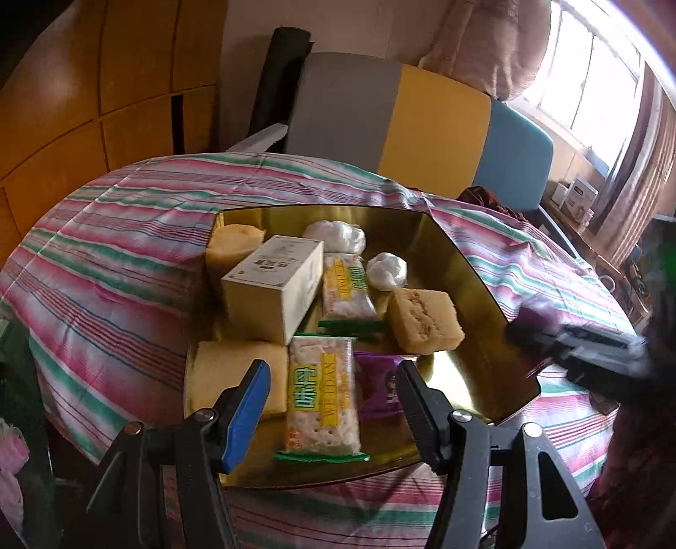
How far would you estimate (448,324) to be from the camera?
21.5 cm

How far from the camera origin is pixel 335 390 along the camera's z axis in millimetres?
177

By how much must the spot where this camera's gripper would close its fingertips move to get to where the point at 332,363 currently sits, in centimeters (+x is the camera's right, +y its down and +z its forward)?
(0.0, 1.6, 6.1)

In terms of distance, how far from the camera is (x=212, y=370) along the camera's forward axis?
15.6cm

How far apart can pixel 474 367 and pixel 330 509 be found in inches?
7.78

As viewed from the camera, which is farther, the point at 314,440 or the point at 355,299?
the point at 355,299

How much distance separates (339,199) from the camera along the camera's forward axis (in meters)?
0.423

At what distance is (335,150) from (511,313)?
85.8 cm

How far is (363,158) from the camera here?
0.891 m

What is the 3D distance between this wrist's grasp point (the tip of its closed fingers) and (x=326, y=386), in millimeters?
56

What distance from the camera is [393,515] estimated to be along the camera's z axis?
0.446 ft

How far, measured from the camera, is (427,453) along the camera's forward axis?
6.9cm

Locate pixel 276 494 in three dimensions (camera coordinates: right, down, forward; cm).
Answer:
(-3.9, 14.1, 14.1)

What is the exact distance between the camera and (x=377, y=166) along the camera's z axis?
2.947 feet

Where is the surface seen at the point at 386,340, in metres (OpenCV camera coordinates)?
(0.052, 0.043, 0.244)

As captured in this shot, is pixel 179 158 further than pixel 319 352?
Yes

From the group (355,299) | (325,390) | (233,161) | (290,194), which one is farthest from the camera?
(233,161)

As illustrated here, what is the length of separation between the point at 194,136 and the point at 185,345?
3.807ft

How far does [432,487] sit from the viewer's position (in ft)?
0.496

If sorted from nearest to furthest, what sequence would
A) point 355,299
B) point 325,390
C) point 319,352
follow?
point 325,390
point 319,352
point 355,299

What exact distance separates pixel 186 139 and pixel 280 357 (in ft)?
3.835

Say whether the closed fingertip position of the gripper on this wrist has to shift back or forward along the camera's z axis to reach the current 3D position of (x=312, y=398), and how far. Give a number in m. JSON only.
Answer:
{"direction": "forward", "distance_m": 0.040}

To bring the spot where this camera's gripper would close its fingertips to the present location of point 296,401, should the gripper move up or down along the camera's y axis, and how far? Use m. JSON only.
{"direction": "down", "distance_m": 0.038}

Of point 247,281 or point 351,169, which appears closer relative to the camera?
point 247,281

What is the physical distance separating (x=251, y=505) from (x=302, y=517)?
0.037m

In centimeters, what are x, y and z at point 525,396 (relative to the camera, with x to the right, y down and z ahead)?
(18.0, 9.5, 18.0)

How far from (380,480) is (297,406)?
0.283 feet
